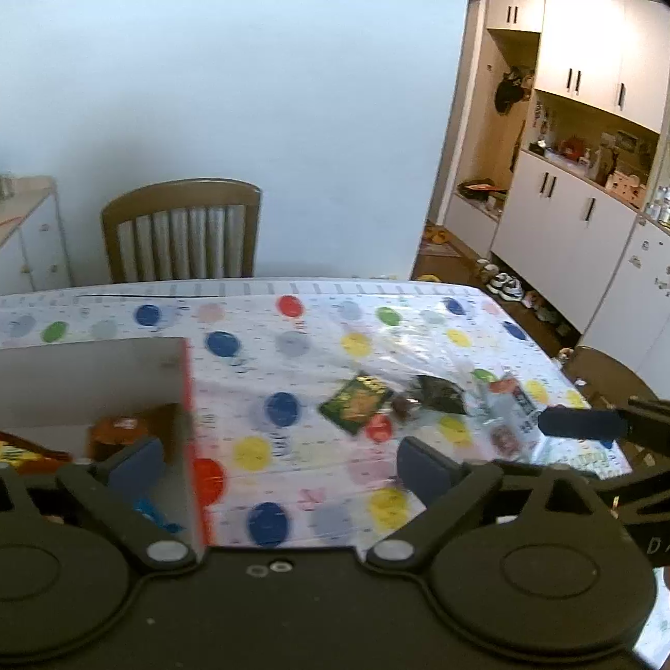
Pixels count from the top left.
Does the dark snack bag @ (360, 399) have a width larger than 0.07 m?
no

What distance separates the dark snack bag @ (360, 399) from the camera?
0.428 m

